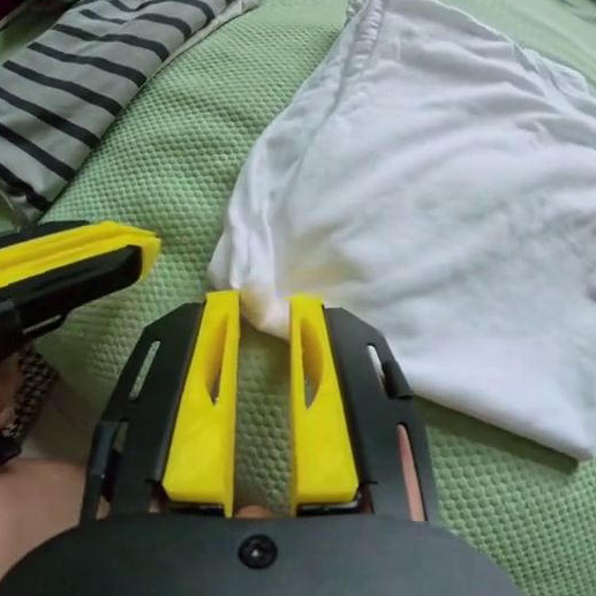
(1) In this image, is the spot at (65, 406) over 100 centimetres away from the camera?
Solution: Nope
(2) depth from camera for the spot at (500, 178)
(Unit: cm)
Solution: 19.6 centimetres
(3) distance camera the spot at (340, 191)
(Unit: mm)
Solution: 190 millimetres
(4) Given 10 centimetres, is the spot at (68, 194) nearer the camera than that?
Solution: Nope
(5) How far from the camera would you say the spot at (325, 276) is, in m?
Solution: 0.180 metres
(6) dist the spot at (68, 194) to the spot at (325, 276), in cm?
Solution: 24.9 centimetres
